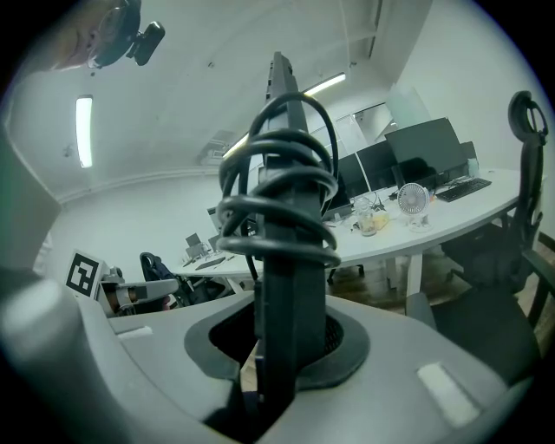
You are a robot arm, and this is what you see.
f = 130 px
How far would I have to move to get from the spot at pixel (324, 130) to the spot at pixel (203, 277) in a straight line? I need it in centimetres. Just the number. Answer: 377.9
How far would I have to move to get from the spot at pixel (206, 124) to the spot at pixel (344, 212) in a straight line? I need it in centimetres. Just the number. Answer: 347.5
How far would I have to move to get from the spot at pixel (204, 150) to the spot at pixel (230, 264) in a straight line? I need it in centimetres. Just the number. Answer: 367.0
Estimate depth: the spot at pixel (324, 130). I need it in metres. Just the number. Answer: 2.711
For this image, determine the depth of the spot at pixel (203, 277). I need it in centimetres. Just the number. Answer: 128.7
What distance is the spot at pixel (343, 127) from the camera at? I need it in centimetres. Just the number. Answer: 249.6
